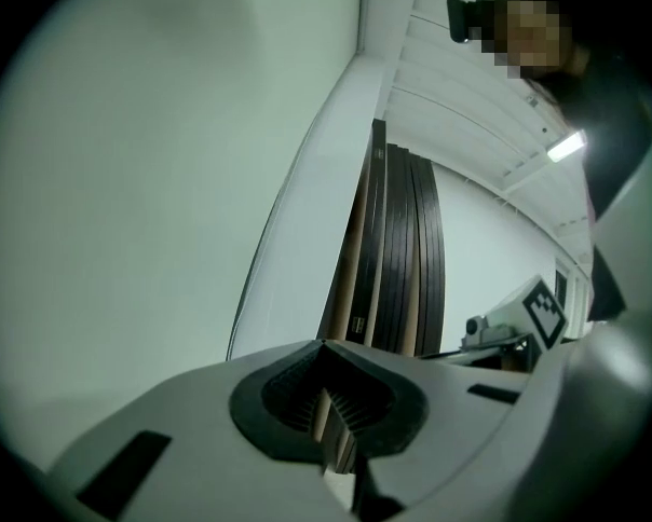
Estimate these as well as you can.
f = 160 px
For point (287, 244) versus point (425, 134), closer to the camera is point (287, 244).
For point (390, 247) versus point (355, 313), closer to the camera is point (355, 313).
For point (460, 335) versus point (412, 247), closer to the camera is point (412, 247).
The estimated depth of point (283, 299) from the camera is 0.480 meters.
The distance separating point (390, 247) and point (412, 247) is roughly 0.111 meters.
Point (460, 335) and point (355, 313) sit about 1.885 meters from each other.
The 3D distance between point (425, 134) and point (287, 244) comes to 2.220 meters.
